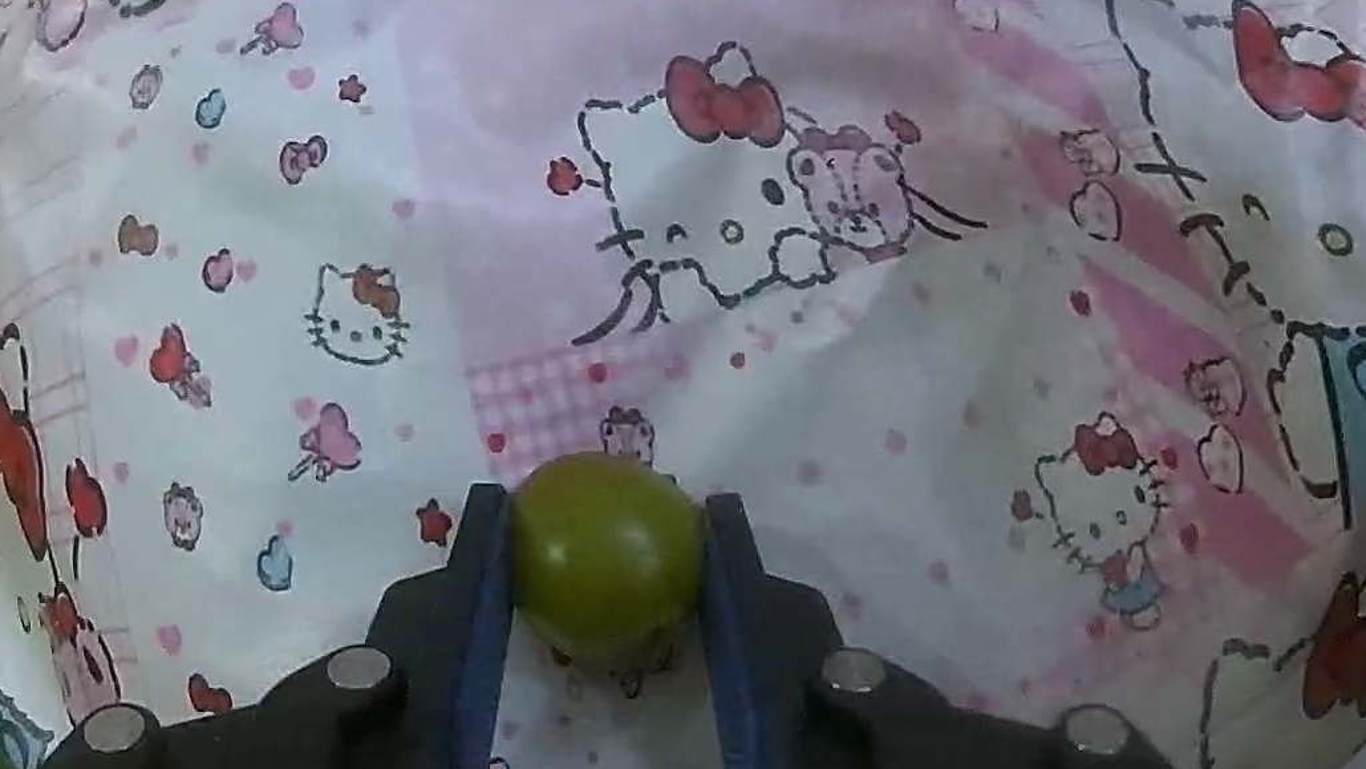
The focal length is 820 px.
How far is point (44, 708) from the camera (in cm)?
14.4
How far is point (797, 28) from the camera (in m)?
0.161
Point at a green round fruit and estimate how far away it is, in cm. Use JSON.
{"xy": [599, 531], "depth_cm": 10.7}
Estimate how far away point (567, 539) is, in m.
0.107
